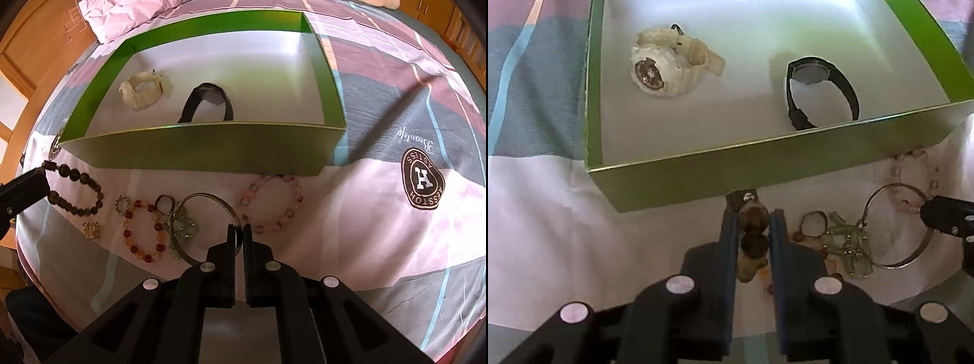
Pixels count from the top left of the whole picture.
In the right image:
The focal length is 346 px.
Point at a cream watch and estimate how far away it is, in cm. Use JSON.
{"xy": [668, 63], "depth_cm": 24.4}
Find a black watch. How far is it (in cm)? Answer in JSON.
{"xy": [822, 96], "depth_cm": 29.2}
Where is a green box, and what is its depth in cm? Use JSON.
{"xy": [696, 181], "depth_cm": 20.3}
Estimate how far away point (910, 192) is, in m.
0.256
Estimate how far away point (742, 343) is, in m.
0.189
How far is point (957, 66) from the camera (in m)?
0.242
